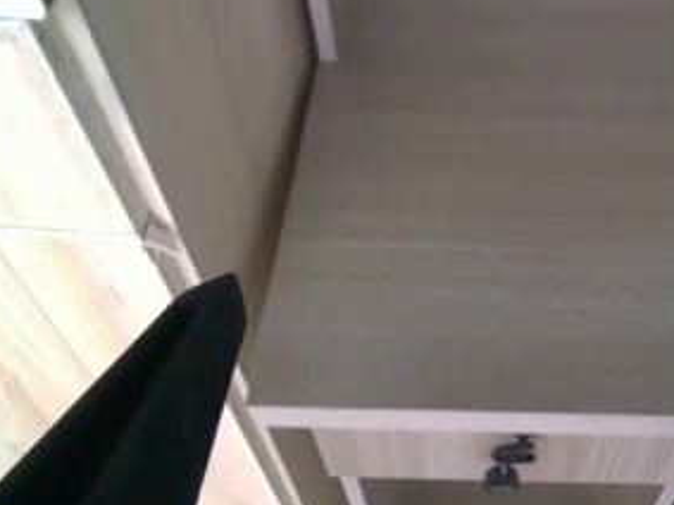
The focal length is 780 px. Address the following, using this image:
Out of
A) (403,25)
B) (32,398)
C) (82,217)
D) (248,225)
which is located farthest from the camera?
(403,25)

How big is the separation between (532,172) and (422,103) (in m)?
0.11

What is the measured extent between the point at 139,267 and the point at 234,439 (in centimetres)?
20.6

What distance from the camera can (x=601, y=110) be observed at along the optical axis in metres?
0.61

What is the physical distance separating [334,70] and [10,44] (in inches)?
14.12

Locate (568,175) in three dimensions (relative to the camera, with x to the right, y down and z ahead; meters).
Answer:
(0.171, -0.057, 0.572)

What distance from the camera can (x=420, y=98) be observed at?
0.64 meters

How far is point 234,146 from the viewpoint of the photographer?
0.53 m

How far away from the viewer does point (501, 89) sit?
2.089 ft

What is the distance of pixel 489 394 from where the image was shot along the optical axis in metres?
0.47

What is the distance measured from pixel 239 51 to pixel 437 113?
171 mm

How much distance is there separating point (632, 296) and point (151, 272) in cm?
29.7

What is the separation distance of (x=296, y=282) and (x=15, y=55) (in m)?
0.24

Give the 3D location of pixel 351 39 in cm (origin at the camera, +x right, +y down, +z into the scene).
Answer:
(1.5, -17.8, 69.4)

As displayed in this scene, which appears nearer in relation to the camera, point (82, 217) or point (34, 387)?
point (82, 217)

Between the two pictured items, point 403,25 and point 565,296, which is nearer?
point 565,296

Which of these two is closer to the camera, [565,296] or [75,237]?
[75,237]

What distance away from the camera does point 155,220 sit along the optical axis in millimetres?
436

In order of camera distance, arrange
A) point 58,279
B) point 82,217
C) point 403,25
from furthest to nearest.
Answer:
1. point 403,25
2. point 58,279
3. point 82,217

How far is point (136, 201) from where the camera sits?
419mm

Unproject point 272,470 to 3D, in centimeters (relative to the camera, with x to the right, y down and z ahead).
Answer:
(-5.2, 18.2, 66.0)

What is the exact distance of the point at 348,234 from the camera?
55.9 cm

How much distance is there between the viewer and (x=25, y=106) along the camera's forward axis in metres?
0.37
